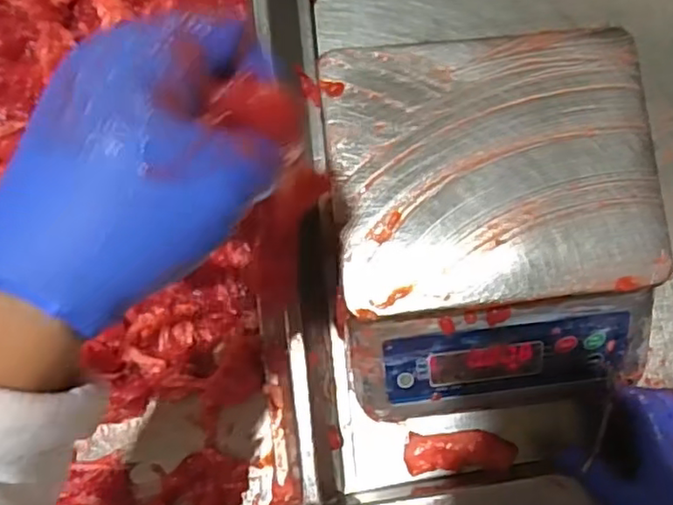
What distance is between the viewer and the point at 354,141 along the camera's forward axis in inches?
16.55

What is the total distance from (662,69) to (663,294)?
0.21 metres

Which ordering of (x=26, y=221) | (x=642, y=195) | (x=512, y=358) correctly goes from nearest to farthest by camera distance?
(x=26, y=221)
(x=642, y=195)
(x=512, y=358)

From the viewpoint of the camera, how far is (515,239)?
40.0 centimetres

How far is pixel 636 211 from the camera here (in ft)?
1.29

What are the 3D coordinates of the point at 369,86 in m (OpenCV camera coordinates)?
(0.025, -0.111, 0.430)

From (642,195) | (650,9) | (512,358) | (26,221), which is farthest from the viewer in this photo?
(650,9)

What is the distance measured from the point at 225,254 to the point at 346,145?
0.16 metres

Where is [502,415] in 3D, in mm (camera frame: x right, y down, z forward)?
(152, 149, 535)

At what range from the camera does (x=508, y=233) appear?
0.40m

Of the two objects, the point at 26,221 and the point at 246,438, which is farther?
the point at 246,438

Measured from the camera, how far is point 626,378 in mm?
441

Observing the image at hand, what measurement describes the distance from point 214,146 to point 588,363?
1.077 feet

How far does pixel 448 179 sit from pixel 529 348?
0.14 metres

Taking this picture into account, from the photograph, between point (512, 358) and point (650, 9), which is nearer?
point (512, 358)

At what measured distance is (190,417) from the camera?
515mm

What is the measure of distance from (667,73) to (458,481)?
0.41 meters

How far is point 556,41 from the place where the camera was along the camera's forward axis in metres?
0.43

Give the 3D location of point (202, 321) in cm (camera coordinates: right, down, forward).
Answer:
(-10.5, 5.8, 52.3)

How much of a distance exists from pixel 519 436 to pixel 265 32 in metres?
0.40

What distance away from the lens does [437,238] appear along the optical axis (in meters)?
0.41

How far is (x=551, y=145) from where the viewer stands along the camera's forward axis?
410 mm

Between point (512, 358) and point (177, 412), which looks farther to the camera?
point (177, 412)
